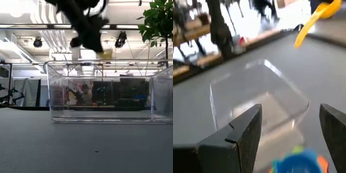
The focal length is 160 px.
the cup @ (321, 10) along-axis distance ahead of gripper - 0.240 m.
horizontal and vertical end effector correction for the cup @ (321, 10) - 0.068 m to the right; 0.087 m up.
